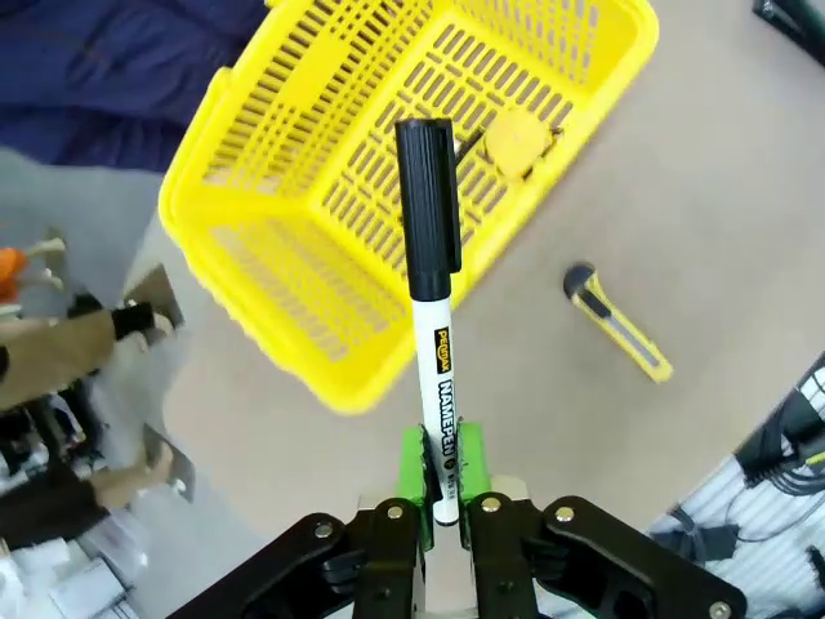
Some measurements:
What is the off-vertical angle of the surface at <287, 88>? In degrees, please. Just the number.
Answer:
10
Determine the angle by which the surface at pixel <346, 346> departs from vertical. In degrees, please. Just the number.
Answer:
9
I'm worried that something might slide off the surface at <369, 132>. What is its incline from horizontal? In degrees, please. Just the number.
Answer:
4
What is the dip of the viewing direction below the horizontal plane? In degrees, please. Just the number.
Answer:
68
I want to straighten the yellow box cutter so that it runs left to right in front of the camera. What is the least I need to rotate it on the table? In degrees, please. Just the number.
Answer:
42
